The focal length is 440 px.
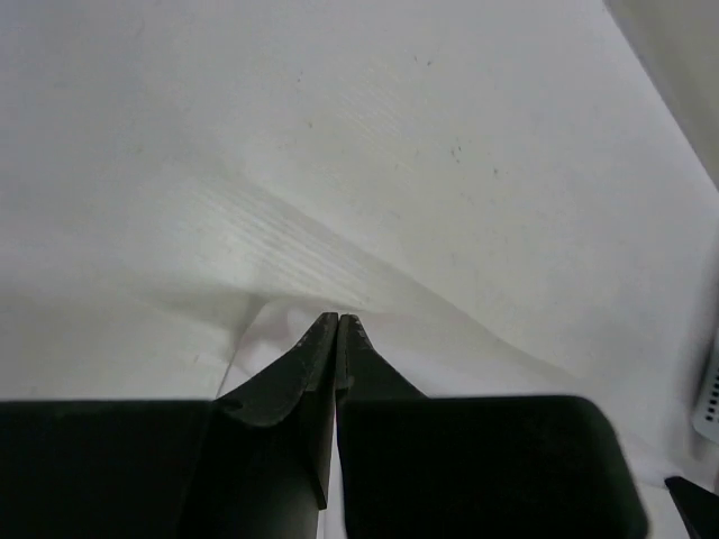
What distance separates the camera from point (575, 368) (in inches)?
15.94

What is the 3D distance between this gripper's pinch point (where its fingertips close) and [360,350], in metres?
0.044

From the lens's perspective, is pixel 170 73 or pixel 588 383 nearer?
pixel 170 73

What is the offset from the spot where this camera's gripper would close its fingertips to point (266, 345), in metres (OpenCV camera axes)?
(-0.041, 0.021, 0.090)

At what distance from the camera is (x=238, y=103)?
0.720 ft

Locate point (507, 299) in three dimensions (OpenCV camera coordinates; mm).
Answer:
(122, 19, 343)

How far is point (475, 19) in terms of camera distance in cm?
30.0

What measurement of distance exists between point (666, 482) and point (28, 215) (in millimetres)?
463

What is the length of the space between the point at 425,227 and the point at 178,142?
6.29 inches

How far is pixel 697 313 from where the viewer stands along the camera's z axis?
543mm

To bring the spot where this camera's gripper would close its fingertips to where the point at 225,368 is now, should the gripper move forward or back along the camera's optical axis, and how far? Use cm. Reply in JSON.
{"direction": "forward", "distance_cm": 7.8}

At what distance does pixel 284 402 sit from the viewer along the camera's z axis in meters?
0.076

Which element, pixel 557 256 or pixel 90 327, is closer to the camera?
pixel 90 327

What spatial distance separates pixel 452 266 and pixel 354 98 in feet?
0.429

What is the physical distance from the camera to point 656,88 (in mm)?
440

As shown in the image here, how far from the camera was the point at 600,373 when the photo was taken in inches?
16.92

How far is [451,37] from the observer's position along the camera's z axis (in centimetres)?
29.0

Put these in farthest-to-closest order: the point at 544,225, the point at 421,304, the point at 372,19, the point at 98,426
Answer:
the point at 544,225 > the point at 421,304 > the point at 372,19 > the point at 98,426

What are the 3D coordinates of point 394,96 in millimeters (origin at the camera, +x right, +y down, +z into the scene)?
(27, -111, 270)

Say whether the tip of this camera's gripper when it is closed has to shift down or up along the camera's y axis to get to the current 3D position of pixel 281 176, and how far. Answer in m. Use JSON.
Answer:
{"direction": "up", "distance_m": 0.070}

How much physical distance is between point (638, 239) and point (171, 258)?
0.451 m

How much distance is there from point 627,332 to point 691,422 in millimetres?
230

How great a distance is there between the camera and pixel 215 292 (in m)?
0.222

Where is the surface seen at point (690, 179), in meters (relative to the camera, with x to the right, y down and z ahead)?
(0.391, -0.111, 0.500)

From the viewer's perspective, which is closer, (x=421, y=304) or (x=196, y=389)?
(x=196, y=389)

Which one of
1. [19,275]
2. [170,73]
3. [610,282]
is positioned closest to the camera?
[19,275]

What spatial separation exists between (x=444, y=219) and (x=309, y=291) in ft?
0.366
